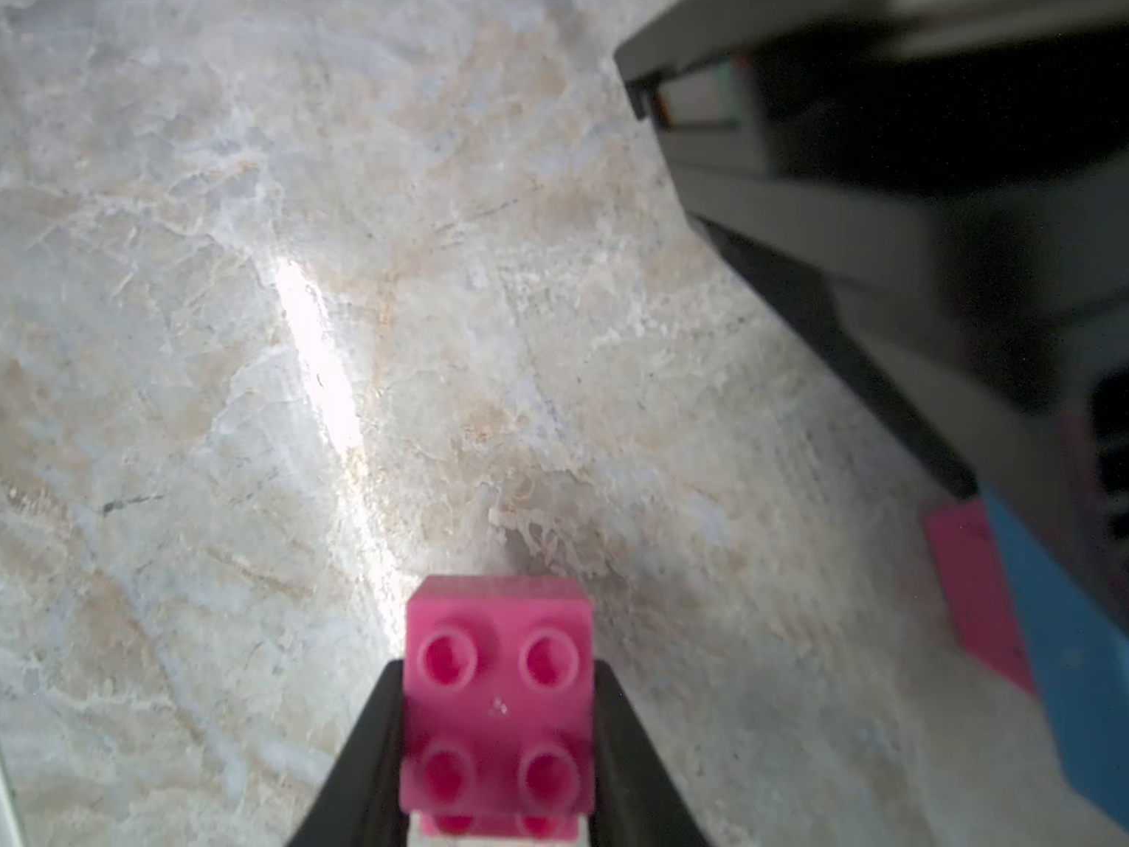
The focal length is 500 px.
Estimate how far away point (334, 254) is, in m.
0.133
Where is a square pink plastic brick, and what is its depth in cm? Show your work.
Position in the image: (499, 664)
Edges: (404, 705), (592, 705)
Span in the image = 592 - 404 = 188 px
Real span ~ 3.2 cm
Distance = focal length * real span / span in the image = 500 * 3.2 / 188 = 8.5 cm
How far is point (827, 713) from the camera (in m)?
0.120
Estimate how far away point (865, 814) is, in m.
0.119
